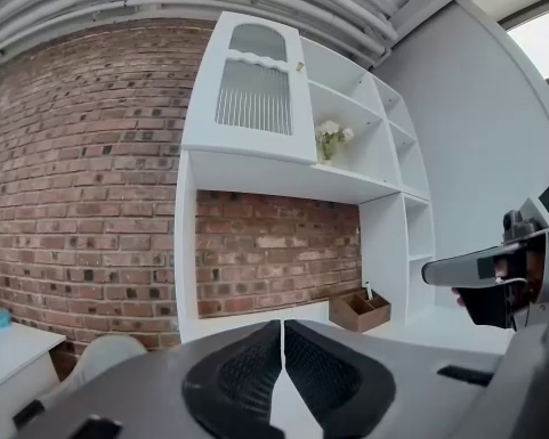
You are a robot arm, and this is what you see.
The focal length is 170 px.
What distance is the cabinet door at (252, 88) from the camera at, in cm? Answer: 39.1 centimeters
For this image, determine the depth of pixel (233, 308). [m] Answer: 0.579 meters
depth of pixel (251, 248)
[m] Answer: 0.642 meters
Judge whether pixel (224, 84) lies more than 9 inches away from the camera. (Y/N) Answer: Y
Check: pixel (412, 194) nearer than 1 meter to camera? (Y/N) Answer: Y
